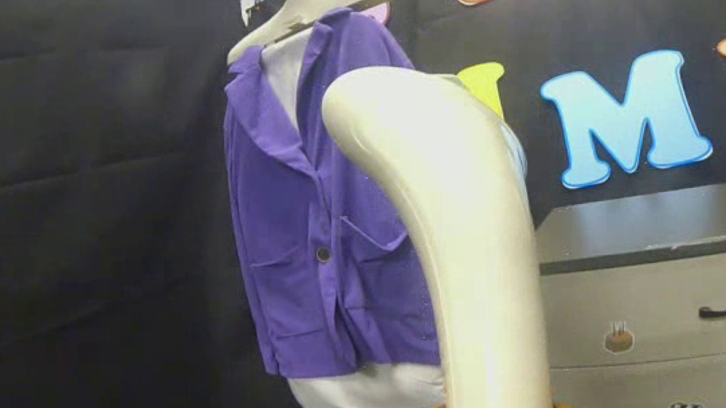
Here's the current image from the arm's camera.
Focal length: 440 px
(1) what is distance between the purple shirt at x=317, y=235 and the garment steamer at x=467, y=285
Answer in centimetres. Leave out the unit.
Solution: 50.1
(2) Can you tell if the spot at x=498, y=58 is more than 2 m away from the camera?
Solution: nope
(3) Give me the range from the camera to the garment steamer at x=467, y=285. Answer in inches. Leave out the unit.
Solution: 4.6
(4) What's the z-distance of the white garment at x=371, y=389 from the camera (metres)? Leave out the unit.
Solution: 0.605
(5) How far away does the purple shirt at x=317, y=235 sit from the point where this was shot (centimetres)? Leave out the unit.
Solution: 60.8
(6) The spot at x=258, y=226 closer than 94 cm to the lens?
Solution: yep
